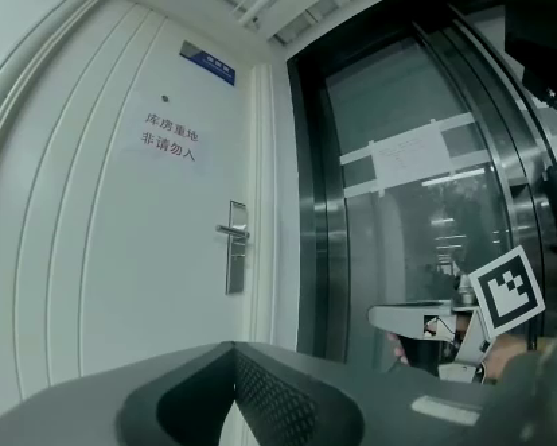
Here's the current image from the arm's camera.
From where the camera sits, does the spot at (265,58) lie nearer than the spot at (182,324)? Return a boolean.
False
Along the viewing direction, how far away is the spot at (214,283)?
605 mm.
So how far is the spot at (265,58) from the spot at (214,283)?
1308 mm.
